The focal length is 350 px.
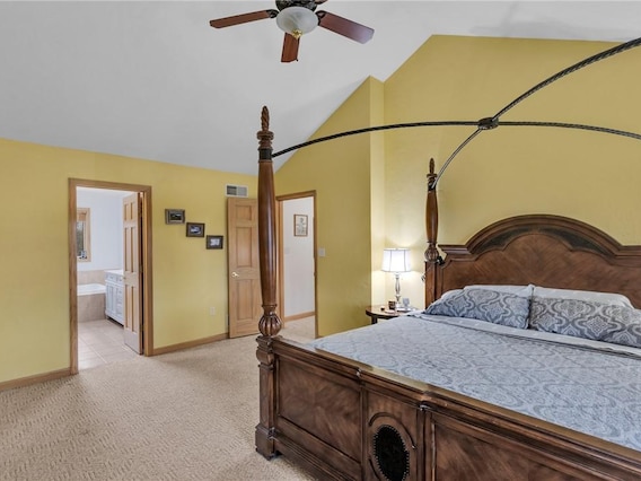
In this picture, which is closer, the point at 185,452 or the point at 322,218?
the point at 185,452

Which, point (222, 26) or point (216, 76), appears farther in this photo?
point (216, 76)

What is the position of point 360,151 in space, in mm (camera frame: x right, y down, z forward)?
(478, -1063, 4244)

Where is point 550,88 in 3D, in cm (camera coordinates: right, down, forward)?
(199, -132, 312)

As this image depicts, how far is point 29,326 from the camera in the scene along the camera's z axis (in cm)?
348

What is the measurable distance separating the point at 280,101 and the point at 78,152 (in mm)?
2289

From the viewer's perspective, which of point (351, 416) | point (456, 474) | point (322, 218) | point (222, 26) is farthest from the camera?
point (322, 218)

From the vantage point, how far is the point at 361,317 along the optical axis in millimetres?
4229

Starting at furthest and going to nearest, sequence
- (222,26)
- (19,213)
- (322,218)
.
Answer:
(322,218)
(19,213)
(222,26)

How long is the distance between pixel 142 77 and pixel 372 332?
304 centimetres

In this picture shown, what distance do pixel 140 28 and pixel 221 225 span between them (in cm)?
268

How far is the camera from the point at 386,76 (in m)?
4.30

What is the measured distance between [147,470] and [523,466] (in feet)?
6.90

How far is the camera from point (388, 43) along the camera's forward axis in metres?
3.79

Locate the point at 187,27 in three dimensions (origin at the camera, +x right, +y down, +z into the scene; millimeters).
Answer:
(-1106, -1772, 2910)

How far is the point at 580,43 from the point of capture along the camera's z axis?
304 cm

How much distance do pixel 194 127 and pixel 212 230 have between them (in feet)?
4.80

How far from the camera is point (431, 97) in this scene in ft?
13.0

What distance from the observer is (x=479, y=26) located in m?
3.42

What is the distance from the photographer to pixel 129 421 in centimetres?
274

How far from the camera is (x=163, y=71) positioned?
10.6 ft

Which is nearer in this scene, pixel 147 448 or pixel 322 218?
pixel 147 448

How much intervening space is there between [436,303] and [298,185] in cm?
271
